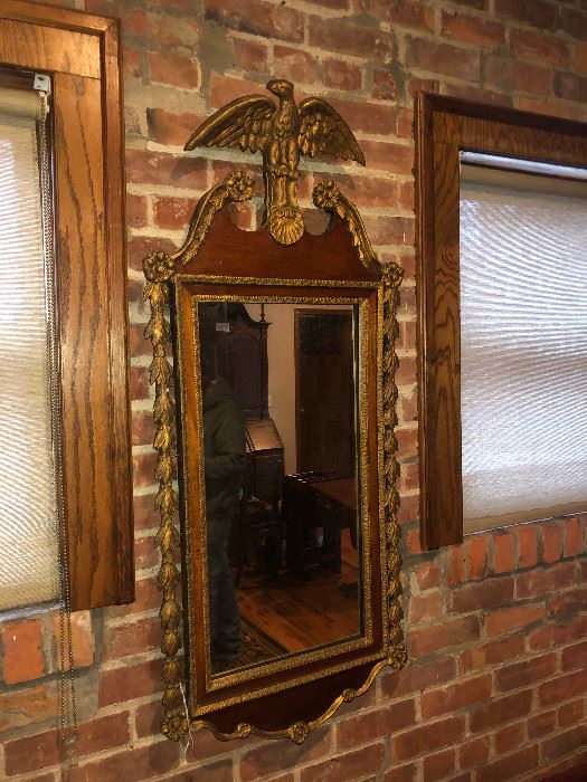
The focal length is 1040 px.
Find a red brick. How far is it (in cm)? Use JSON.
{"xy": [51, 743], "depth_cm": 168.2}
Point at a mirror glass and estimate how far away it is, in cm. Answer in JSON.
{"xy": [282, 476], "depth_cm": 180.4}
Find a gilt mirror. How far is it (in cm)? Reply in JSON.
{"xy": [273, 441], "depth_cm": 178.0}
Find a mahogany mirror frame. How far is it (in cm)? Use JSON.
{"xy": [179, 439], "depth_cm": 169.7}
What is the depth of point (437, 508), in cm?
197.5
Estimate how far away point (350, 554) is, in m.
1.877
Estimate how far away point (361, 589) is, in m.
1.885
